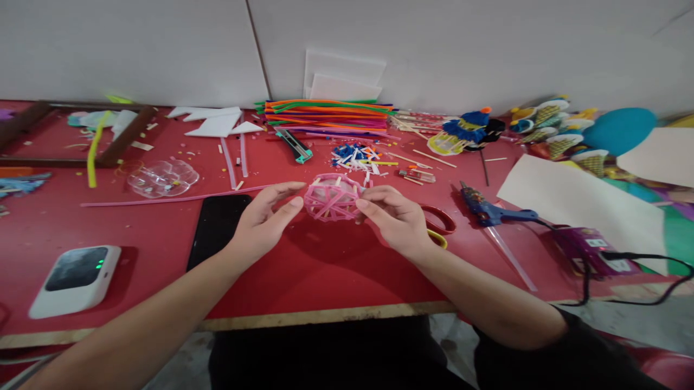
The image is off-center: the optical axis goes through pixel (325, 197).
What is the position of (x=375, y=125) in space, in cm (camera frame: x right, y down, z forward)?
(12.9, -24.6, 43.8)

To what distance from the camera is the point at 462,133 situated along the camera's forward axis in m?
0.35

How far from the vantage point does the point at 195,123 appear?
399 millimetres

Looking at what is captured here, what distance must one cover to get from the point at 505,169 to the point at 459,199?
7.95 inches

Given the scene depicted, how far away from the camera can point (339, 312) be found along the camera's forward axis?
0.23m

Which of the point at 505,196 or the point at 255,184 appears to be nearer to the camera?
the point at 255,184

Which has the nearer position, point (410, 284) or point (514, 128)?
point (410, 284)

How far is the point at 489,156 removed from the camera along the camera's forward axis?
430 mm

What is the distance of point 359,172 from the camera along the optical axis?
1.179ft

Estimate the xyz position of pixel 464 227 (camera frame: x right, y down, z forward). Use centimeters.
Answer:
(26.1, 7.2, 31.9)

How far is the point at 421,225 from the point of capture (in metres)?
0.21

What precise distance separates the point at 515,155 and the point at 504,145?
0.05 meters

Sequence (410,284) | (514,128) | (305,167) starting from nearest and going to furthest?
(410,284) < (305,167) < (514,128)

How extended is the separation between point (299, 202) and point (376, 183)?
8.06 inches

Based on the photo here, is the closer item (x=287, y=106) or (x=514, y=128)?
(x=287, y=106)

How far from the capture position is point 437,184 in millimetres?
363

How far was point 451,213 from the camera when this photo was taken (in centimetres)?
33.2

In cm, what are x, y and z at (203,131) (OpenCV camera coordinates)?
(-27.2, -19.5, 37.9)

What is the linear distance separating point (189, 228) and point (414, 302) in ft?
1.23

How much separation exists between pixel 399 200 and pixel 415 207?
0.072 ft

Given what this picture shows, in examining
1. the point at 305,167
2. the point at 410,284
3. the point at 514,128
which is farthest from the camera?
the point at 514,128

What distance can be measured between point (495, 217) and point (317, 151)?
1.248 ft

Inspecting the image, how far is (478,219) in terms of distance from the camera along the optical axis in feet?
1.06
